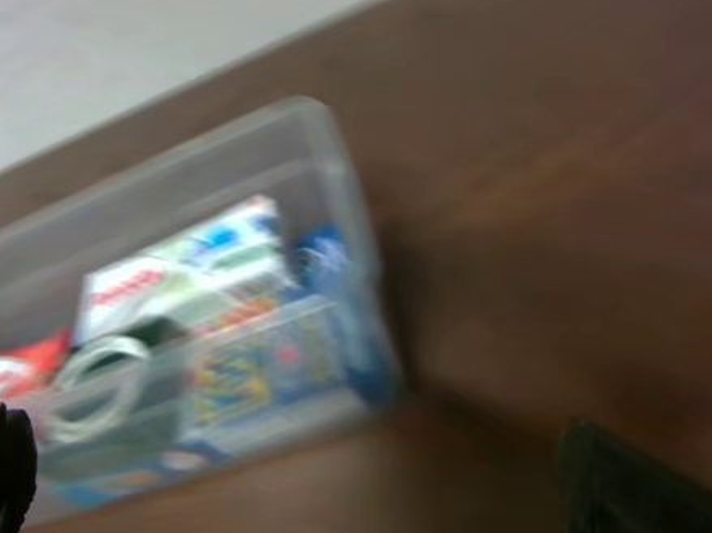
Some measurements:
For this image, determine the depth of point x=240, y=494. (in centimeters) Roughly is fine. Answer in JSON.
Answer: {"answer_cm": 24}
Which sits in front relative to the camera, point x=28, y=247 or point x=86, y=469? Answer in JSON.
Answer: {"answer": "point x=86, y=469"}
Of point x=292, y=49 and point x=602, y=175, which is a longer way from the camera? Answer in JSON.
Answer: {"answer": "point x=292, y=49"}
